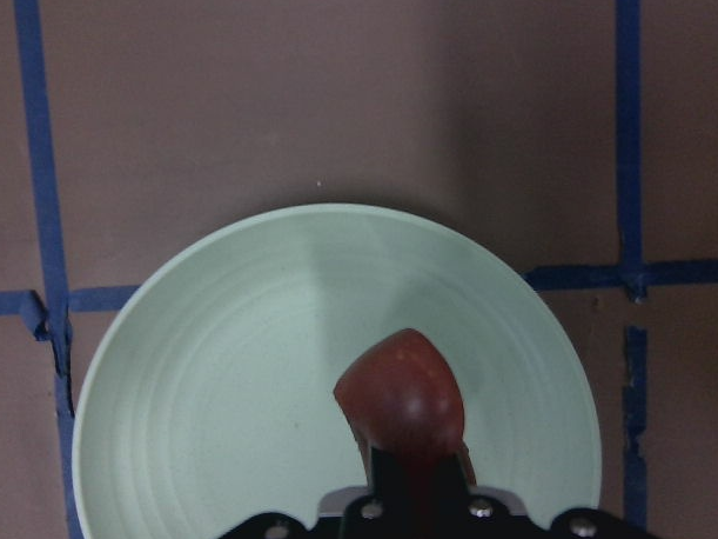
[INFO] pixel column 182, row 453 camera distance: 22.5 centimetres
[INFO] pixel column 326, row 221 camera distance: 20.3 centimetres
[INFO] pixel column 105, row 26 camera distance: 22.3 centimetres
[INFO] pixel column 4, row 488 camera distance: 23.8 centimetres
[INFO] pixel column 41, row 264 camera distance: 23.1 centimetres
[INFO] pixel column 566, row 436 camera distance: 21.8 centimetres
